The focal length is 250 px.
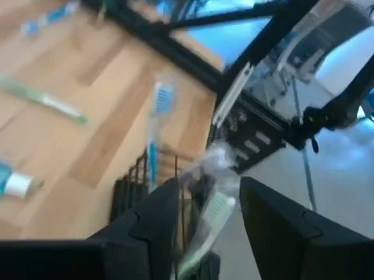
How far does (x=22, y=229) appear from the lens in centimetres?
25.8

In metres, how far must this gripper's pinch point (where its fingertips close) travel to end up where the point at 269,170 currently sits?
2.13

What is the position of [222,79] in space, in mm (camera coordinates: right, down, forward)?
(84, -143, 599)

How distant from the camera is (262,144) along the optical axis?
67.8 centimetres

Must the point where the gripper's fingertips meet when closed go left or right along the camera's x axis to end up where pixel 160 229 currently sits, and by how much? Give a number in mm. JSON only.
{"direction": "left", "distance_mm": 18}

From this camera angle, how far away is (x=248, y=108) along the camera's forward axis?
0.63 meters

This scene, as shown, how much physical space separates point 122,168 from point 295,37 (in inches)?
85.85

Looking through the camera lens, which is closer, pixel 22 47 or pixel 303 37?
pixel 22 47

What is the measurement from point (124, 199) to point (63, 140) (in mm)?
116

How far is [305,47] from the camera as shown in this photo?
6.868ft

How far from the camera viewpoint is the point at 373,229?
248.8 centimetres

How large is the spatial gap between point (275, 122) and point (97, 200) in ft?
1.65

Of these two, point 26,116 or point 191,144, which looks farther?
point 191,144

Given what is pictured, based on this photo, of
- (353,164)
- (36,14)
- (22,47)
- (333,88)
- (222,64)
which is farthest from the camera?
(333,88)

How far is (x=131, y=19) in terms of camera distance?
551 mm

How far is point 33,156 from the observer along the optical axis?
305 mm

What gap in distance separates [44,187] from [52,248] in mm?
300

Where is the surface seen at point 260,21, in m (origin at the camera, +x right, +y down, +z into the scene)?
(0.149, -0.240, 0.508)

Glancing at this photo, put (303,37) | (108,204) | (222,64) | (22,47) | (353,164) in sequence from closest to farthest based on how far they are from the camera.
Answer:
(108,204) → (22,47) → (222,64) → (303,37) → (353,164)

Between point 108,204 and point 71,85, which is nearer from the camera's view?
point 108,204

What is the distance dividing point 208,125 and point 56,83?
0.29 meters

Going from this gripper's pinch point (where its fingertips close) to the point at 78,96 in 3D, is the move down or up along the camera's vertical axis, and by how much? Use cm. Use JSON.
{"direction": "up", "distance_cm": 8.7}

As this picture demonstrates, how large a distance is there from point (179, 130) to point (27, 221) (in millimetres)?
277

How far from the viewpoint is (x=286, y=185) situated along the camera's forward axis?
6.959 feet

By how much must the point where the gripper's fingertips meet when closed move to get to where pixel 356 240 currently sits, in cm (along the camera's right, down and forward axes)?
(2.5, 0.1, -5.7)

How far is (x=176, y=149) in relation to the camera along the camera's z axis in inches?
17.39

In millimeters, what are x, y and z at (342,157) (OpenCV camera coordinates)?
(1946, 220, 3114)
